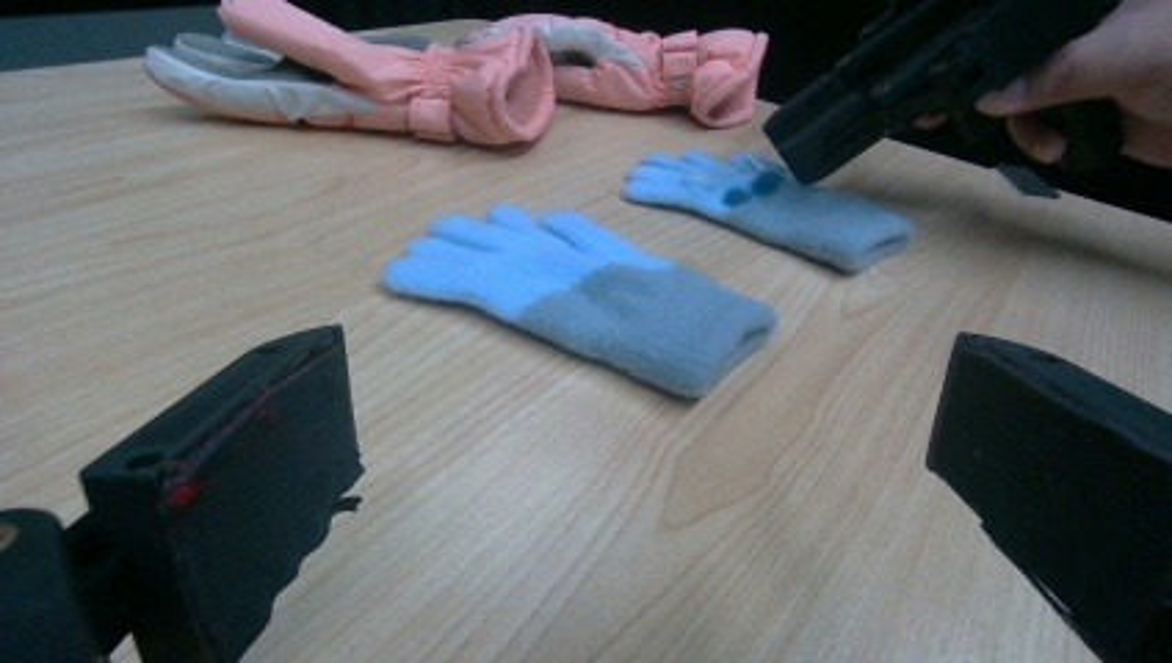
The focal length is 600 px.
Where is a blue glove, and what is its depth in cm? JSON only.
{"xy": [548, 272], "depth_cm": 21.8}
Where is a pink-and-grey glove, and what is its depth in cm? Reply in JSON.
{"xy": [623, 70], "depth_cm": 38.2}
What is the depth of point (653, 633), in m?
0.13
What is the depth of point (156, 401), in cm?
16.7
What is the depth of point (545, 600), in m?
0.13
